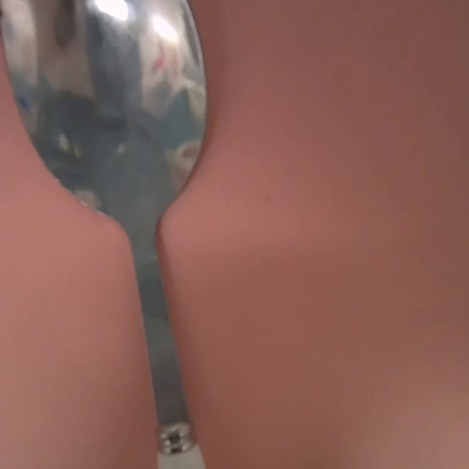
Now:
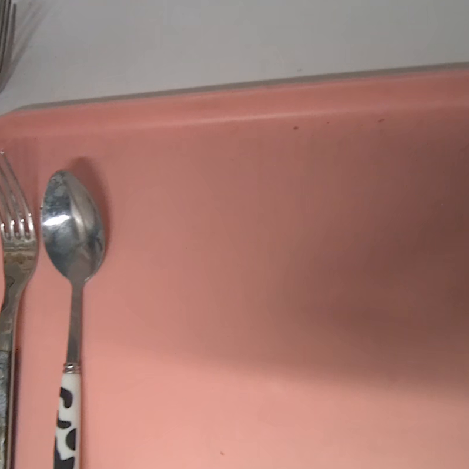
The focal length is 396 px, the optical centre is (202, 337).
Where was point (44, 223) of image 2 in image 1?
out of view
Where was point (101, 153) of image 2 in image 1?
out of view
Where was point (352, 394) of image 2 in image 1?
out of view
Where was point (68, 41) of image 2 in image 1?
out of view
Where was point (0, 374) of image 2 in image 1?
out of view
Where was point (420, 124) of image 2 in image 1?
out of view
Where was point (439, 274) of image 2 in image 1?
out of view
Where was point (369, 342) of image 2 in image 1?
out of view
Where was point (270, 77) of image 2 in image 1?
out of view
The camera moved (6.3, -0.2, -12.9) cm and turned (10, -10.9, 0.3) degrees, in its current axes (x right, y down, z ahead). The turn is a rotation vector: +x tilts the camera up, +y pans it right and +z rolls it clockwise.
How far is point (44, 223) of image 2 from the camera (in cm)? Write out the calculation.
In image 1: out of view, so can't triangulate
Depth: about 21.8 cm
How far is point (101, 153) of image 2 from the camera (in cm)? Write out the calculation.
In image 1: out of view, so can't triangulate
Depth: about 22.4 cm
